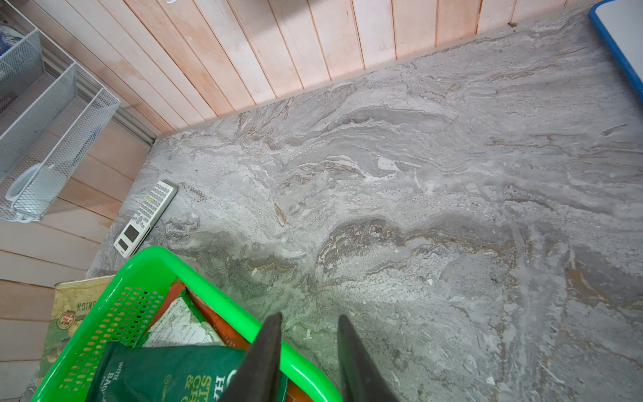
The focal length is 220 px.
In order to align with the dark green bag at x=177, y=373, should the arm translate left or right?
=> Left.
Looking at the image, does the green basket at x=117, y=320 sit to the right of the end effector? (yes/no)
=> No.
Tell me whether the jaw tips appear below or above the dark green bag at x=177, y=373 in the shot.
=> Above.
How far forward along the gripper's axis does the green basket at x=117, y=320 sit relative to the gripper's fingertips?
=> ~0.15 metres.
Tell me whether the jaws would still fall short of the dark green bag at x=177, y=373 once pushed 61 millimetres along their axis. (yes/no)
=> Yes.
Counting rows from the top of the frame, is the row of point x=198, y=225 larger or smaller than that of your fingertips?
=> Smaller.
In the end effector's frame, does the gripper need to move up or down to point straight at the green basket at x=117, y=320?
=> Down.
